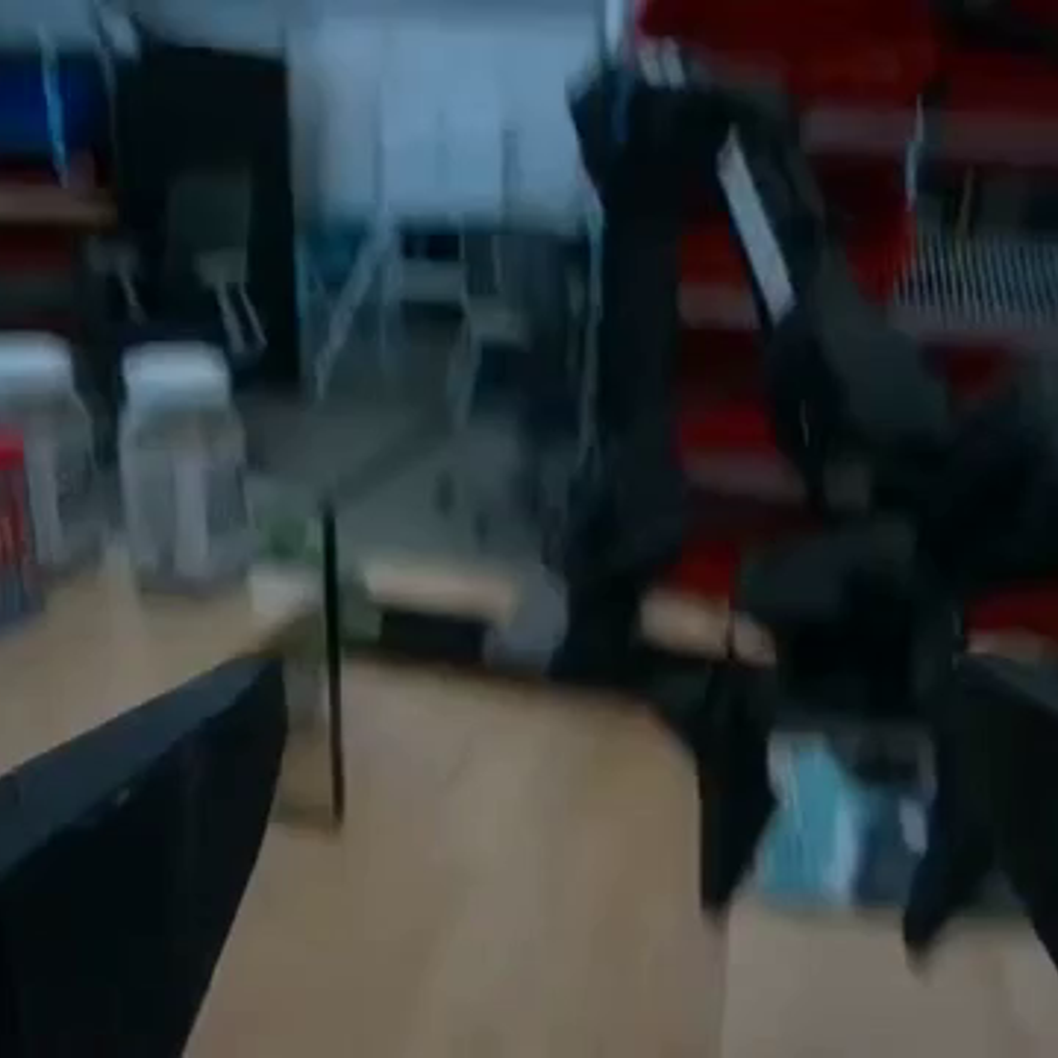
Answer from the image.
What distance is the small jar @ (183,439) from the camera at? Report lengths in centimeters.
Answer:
Roughly 42.8 centimeters.
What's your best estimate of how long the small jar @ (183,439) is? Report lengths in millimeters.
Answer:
Around 110 millimeters, longest side.
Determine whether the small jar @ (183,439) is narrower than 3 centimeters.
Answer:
No
